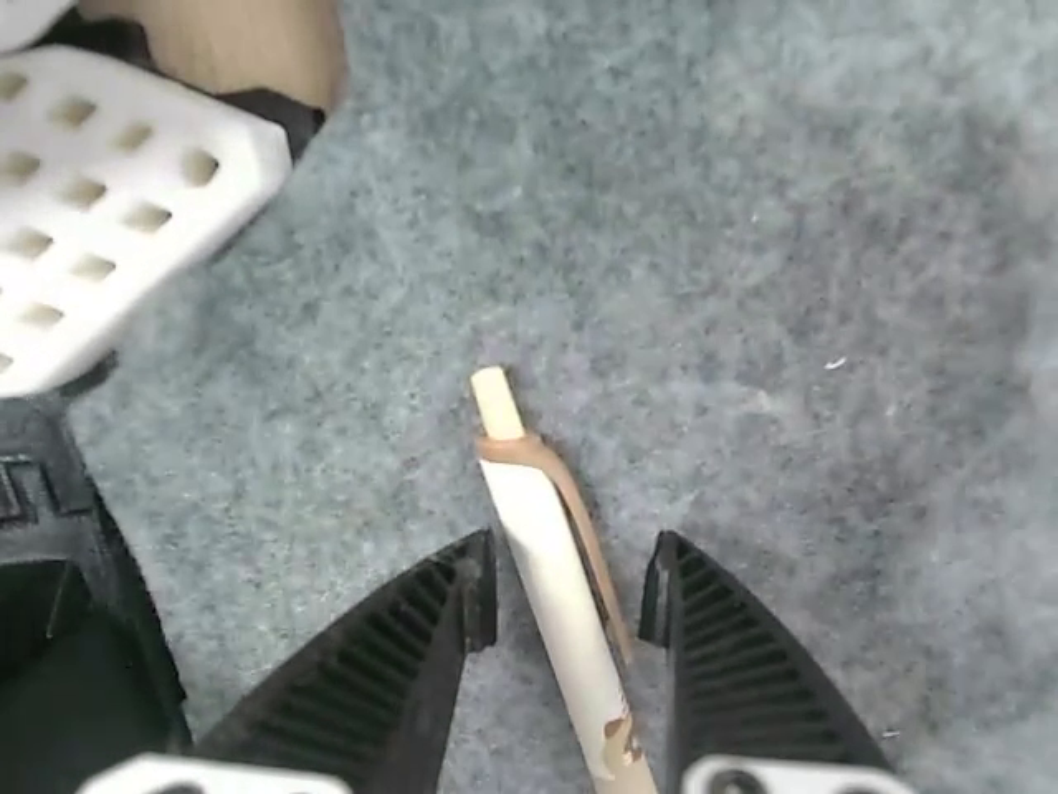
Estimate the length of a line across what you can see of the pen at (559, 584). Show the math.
Physical size ≈ 1.6 cm
Endpoints: (526, 596), (607, 567)
Apparent size = √((607 - 526)² + (596 - 567)²) = 86 px
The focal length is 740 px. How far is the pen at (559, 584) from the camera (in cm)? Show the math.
Distance from the camera = focal length × physical size / apparent size = 740 × 1.6 / 86 = 13.8 cm
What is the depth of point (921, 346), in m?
0.124
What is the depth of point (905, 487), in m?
0.132
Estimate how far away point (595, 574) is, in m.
0.136
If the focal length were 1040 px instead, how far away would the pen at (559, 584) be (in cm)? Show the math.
Distance from the camera = focal length × physical size / apparent size = 1040 × 1.6 / 86 = 19.3 cm
